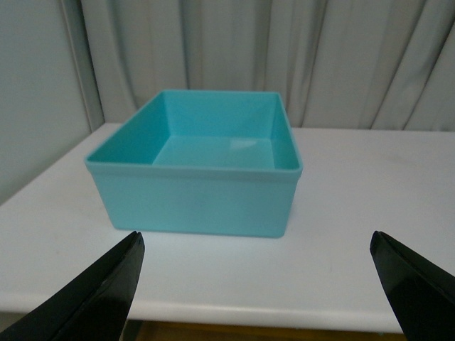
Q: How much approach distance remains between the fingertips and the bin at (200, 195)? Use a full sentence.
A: Measured along the approach axis, the fingertips are short of the bin at (200, 195) by 20.2 centimetres.
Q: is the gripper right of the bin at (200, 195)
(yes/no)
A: yes
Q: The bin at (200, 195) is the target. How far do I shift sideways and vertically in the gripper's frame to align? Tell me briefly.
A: Move 4.1 centimetres to the left and 12.1 centimetres down.
